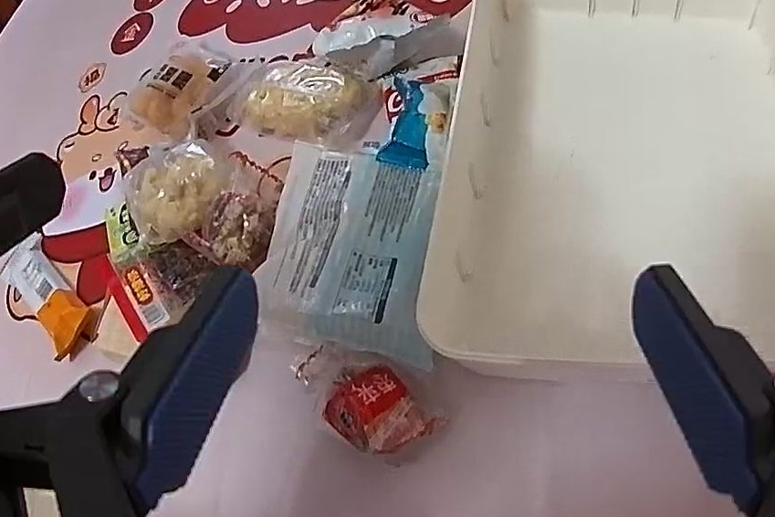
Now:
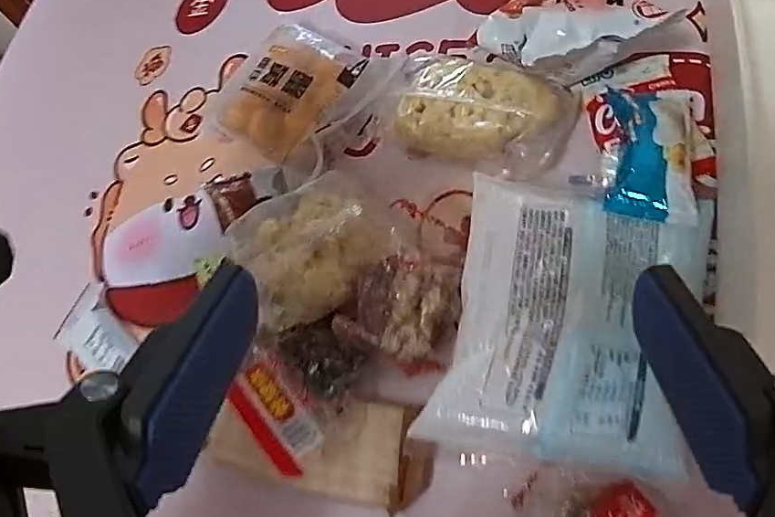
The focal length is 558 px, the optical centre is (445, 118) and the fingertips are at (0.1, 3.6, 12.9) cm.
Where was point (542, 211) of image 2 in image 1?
[332, 160]
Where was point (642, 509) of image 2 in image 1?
[392, 385]
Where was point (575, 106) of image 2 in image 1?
[377, 94]
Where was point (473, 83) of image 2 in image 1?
[301, 78]
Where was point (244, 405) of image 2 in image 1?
[119, 294]
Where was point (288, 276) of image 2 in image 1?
[159, 207]
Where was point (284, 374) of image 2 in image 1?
[149, 274]
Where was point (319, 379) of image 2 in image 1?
[173, 278]
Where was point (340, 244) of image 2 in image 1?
[197, 187]
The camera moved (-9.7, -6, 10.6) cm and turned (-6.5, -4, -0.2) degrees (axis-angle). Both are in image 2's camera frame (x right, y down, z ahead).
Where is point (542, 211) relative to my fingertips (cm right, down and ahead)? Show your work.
Match in image 1: (332, 160)
Lens distortion: small
Corrected for the turn = (332, 160) rotated by (6.5, 4, 0.2) degrees = (372, 96)
Disparity in x = 372 - 542 = -170 px
Pixels from centre = 372 - 445 = -73 px
Depth = (focal length × move right - pixels from centre × move ahead) / disparity = (558 × (-9.7) - (-73) × 10.6) / (-170) = (-5412.6 - (-773.8)) / (-170) = -4638.8 / (-170) = 27.3 cm
Right of the camera ≈ 4.9 cm
Down from the camera ≈ 4.7 cm
Offset = (right, down, depth) - fingertips = (4.9, 4.7, 27.3) - (0.1, 3.6, 12.9) = (4.8, 1.1, 14.4) cm
Between the fingers? no
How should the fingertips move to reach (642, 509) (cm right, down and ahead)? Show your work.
Match in image 1: (392, 385)
Lens distortion: too large to triangulate
Depth ≈ 19.4 cm
Right of the camera ≈ 8.9 cm
Down from the camera ≈ 17.6 cm
Offset = (right, down, depth) - fingertips = (8.9, 17.6, 19.4) - (0.1, 3.6, 12.9) = (8.8, 14.0, 6.5) cm
Between the fingers? no
